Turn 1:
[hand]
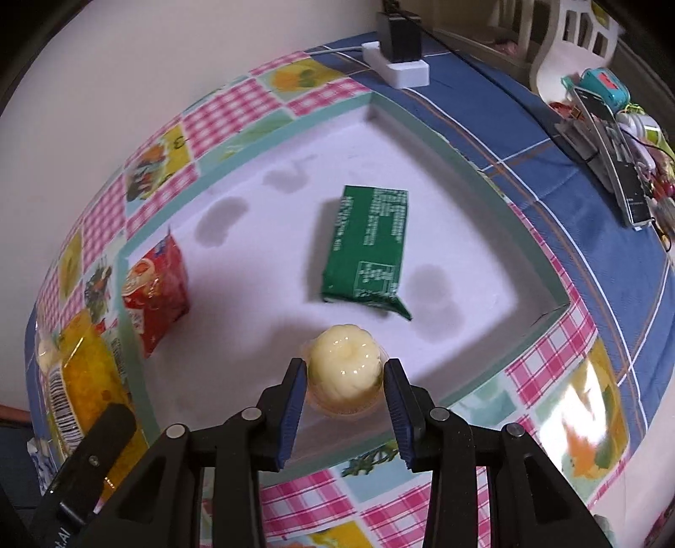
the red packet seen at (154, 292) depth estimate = 0.137 m
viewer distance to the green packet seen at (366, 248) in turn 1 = 0.138 m
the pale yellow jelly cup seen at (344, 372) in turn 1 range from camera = 0.095 m
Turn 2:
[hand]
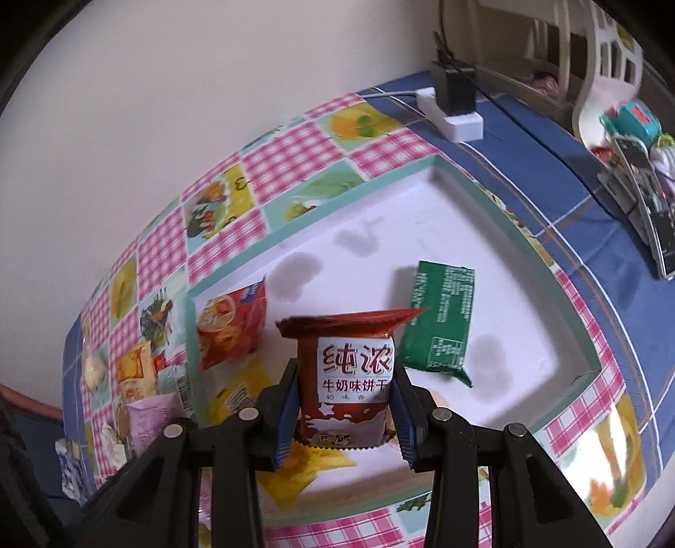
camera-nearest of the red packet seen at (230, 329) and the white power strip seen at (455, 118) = the red packet
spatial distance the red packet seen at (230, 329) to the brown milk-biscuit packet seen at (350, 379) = 0.114 m
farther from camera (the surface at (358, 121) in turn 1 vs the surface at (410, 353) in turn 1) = the surface at (358, 121) in turn 1
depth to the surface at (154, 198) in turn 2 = 0.350 m
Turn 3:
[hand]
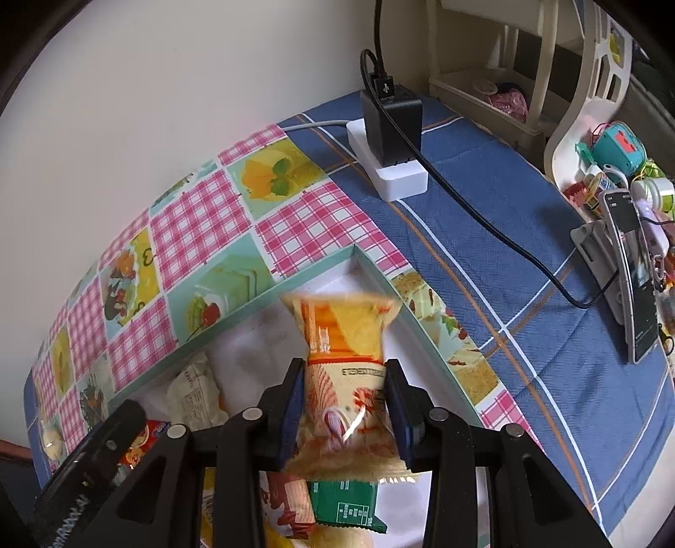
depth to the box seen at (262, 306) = 0.182 m
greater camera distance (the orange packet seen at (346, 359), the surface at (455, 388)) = the surface at (455, 388)
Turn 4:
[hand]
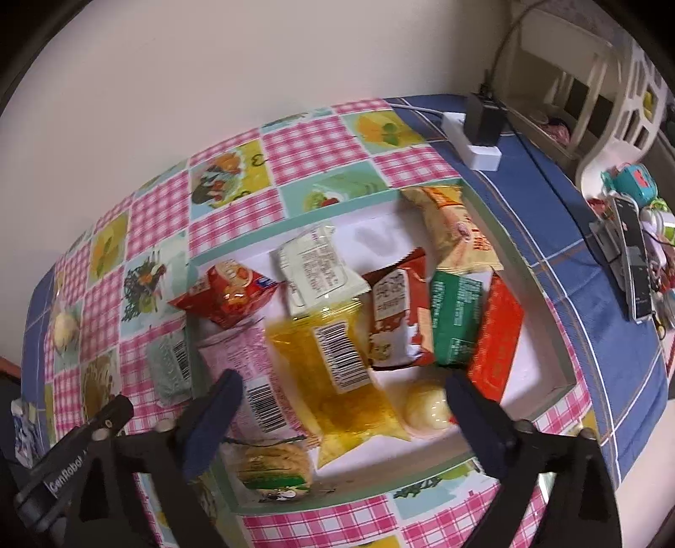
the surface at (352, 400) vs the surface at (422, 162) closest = the surface at (352, 400)
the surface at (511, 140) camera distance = 0.305 m
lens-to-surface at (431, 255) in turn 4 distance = 0.226 m
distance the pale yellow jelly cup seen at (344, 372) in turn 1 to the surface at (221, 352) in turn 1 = 0.110 m
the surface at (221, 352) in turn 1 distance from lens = 0.164 m
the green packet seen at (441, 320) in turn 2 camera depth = 0.152 m
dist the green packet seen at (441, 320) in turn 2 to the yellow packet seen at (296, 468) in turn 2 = 0.130 m
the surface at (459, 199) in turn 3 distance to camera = 0.110 m
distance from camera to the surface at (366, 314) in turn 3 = 0.102 m
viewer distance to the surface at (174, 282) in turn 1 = 0.148 m
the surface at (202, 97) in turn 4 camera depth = 0.263 m
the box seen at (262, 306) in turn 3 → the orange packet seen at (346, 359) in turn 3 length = 0.107 m
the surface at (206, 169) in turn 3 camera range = 0.283 m
